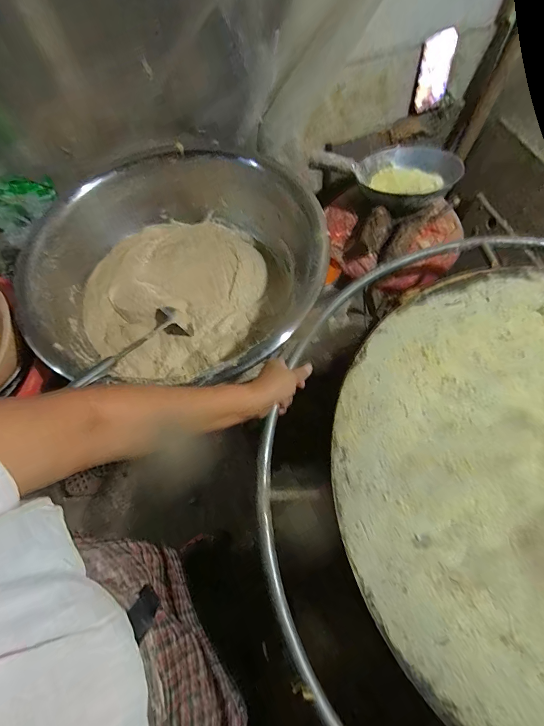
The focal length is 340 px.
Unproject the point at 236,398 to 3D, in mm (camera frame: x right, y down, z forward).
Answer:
(-47, 47, 439)

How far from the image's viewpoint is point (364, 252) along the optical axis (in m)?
0.757

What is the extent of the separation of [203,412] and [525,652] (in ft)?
1.399

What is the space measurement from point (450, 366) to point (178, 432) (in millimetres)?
385

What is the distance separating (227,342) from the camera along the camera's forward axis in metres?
0.730

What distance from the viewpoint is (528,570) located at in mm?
380

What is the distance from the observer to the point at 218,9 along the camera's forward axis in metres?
0.639

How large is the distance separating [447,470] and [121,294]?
2.387 feet

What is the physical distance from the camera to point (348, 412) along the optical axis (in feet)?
1.541

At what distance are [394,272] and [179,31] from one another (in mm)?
631

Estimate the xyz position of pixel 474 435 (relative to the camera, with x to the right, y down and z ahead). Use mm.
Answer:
(264, 94, 441)

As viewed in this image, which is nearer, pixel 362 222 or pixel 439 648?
pixel 439 648

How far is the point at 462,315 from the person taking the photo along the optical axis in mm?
522

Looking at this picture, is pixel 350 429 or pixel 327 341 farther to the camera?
pixel 327 341

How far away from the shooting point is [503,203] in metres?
0.959

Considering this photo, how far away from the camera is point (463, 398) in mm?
465

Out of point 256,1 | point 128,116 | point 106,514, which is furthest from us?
point 106,514

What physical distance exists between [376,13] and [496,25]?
41.7 centimetres

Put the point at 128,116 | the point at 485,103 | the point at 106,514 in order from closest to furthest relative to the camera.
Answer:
the point at 128,116 → the point at 485,103 → the point at 106,514

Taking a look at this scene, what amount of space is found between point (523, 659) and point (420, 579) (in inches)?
4.54

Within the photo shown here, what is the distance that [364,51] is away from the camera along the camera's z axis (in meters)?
0.701

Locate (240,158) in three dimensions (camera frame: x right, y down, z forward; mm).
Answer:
(-74, -482, 801)

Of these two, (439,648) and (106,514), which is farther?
(106,514)
